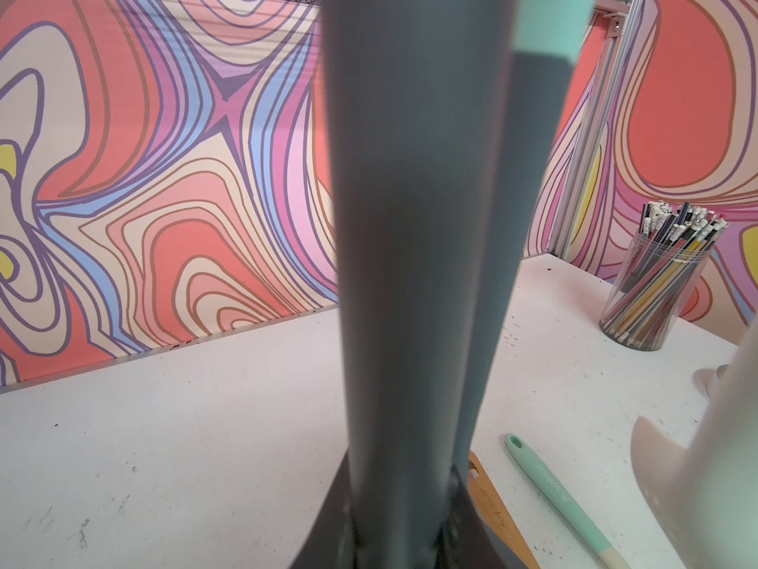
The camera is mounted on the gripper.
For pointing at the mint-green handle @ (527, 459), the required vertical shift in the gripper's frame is down.
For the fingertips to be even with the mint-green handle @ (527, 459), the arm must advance 144 mm.
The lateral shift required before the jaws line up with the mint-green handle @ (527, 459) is 135 mm right.
